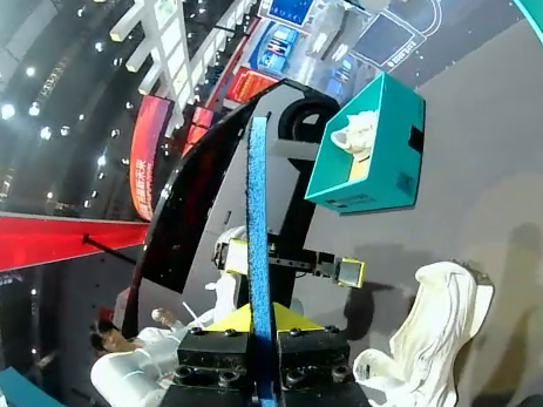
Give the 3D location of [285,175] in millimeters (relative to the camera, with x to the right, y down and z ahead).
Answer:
(162, -327, 2867)

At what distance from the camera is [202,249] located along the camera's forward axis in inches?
102.35

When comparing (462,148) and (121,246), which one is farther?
(121,246)

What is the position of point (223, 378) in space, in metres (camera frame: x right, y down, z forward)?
(-0.015, 0.056, 0.065)

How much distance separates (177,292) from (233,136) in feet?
6.26

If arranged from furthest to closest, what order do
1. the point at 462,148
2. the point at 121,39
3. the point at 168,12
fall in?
the point at 168,12 > the point at 121,39 > the point at 462,148

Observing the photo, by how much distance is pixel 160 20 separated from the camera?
4.99 metres

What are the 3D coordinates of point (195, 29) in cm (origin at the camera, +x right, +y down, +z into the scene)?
(-232.6, -550.4, 617.5)

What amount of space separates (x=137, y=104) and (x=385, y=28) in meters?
6.44

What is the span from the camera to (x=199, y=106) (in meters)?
6.53

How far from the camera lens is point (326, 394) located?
5.9cm

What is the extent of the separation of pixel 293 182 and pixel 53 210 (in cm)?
553.3

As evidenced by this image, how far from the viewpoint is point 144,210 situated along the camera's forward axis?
6133 mm

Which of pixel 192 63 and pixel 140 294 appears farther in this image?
pixel 192 63

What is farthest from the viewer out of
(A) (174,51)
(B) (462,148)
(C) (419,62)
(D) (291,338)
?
(A) (174,51)

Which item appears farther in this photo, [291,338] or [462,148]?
[462,148]

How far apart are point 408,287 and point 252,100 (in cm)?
291.7

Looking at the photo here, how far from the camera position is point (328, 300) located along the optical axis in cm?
68.4

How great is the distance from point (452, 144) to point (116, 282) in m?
6.83

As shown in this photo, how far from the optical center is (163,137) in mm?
6116

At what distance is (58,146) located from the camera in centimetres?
384.4

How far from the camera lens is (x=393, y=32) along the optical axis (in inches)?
136.45

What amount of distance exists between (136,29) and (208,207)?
18.402ft
